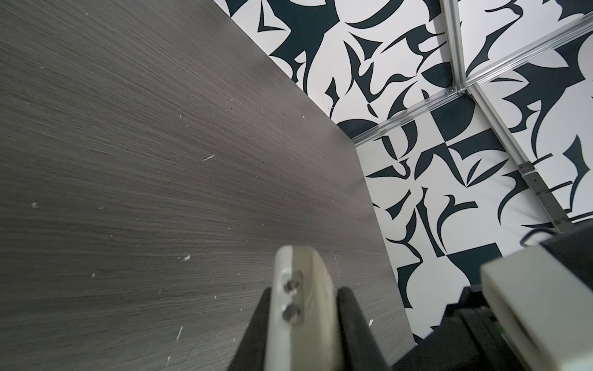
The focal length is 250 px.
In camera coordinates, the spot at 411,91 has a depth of 32.6 inches.
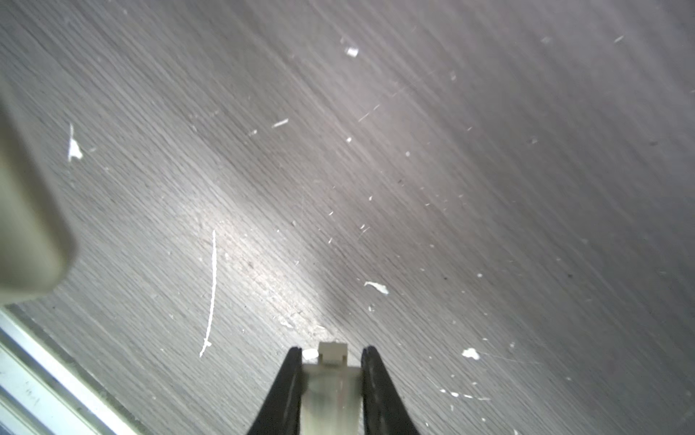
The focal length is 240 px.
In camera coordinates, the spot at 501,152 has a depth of 5.9 inches.
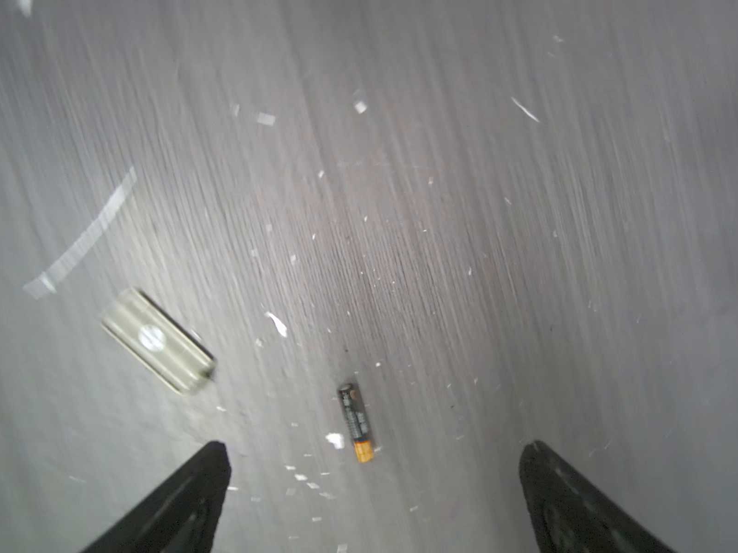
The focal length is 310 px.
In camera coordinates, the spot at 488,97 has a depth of 8.3 inches.
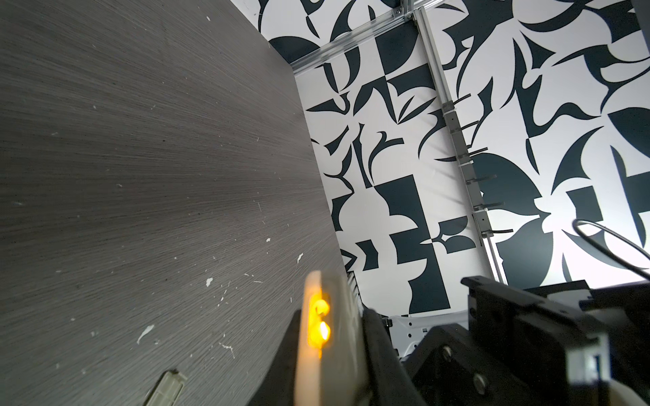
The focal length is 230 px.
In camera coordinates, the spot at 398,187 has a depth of 30.1 inches.
